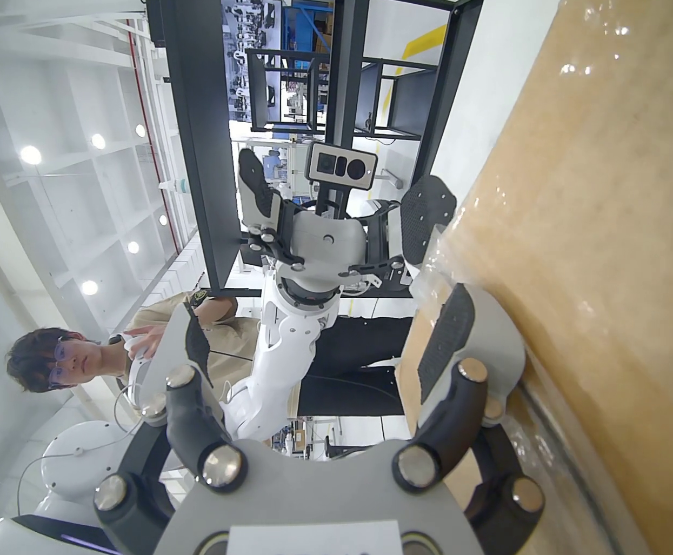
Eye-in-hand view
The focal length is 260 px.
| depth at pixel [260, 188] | 15 cm |
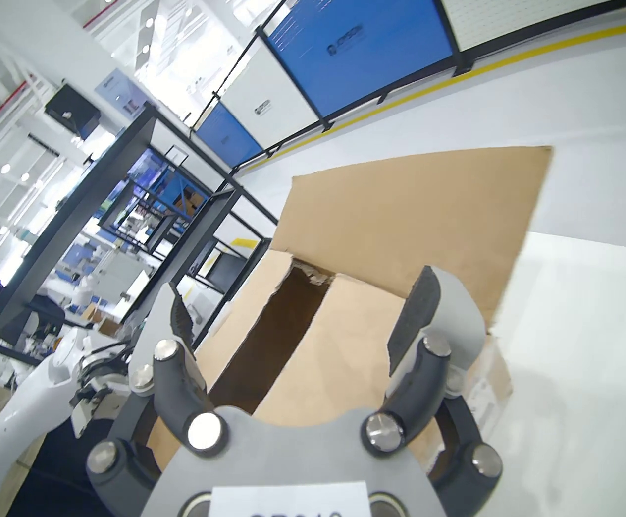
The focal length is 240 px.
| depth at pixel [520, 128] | 113 cm |
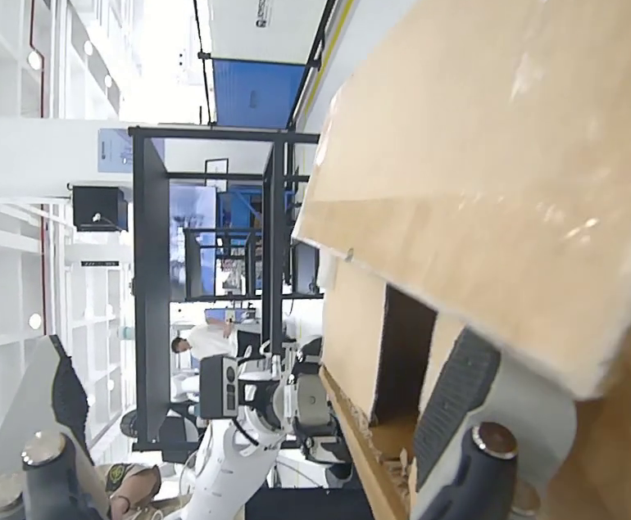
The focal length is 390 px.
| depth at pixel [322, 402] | 41 cm |
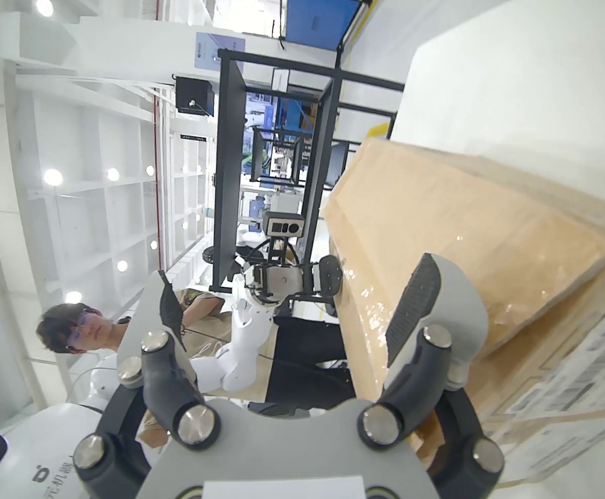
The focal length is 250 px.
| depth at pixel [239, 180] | 107 cm |
